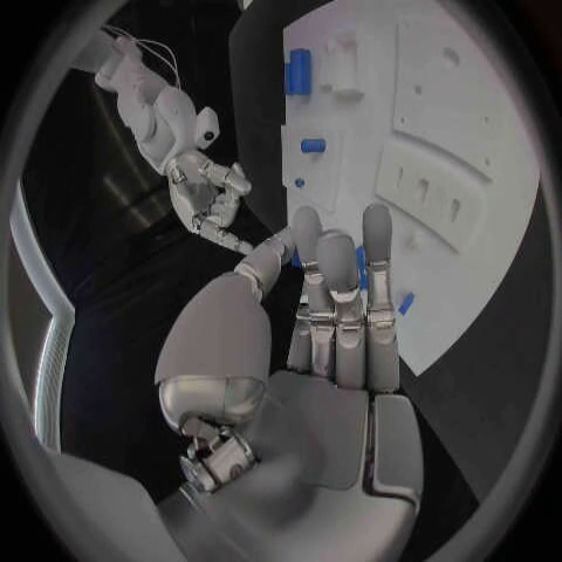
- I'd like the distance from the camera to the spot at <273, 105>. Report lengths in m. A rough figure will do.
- 0.27 metres
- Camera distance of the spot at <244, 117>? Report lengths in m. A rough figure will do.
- 0.40 metres
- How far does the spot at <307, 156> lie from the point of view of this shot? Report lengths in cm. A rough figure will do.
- 23 centimetres
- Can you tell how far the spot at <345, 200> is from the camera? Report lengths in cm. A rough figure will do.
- 22 centimetres
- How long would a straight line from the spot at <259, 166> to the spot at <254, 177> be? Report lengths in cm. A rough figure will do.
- 6 centimetres
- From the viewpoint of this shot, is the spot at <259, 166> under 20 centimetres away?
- no
